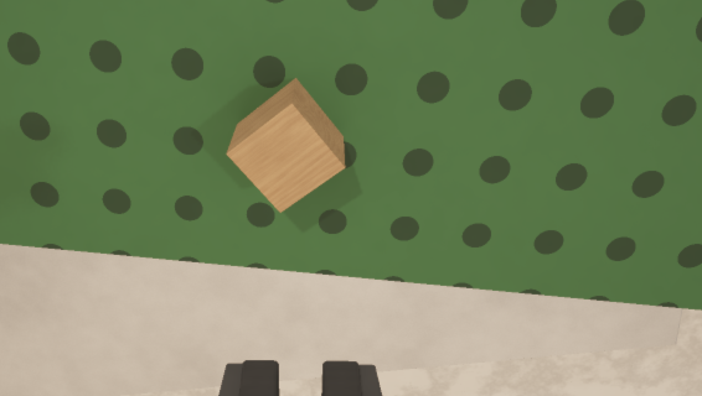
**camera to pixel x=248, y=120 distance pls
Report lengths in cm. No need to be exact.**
It's roughly 34 centimetres from the lens.

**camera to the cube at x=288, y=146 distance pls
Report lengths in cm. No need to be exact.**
It's roughly 31 centimetres from the lens.

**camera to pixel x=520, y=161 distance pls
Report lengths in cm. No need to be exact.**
It's roughly 37 centimetres from the lens.

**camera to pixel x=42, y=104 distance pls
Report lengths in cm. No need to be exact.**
It's roughly 34 centimetres from the lens.

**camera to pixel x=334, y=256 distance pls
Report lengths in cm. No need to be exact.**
It's roughly 40 centimetres from the lens.

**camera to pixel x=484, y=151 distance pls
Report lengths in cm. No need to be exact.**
It's roughly 37 centimetres from the lens.

